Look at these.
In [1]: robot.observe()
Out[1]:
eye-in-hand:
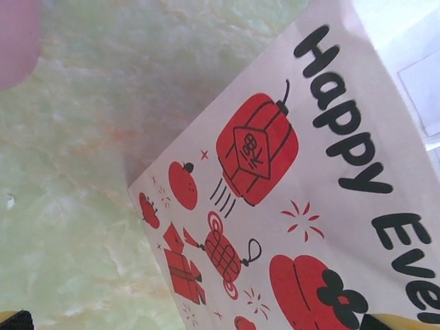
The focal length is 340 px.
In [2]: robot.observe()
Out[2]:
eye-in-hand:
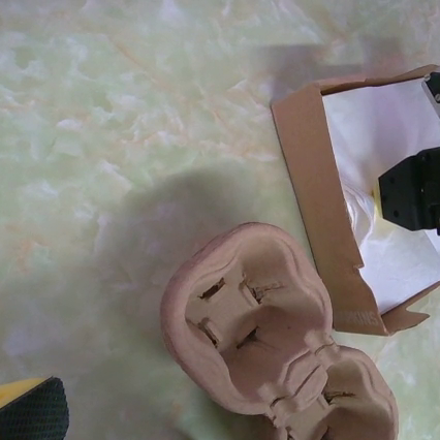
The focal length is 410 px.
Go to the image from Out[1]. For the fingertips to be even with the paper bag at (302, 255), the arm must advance 0.067 metres.
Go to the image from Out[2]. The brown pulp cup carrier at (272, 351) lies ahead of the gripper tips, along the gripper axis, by 0.138 metres.
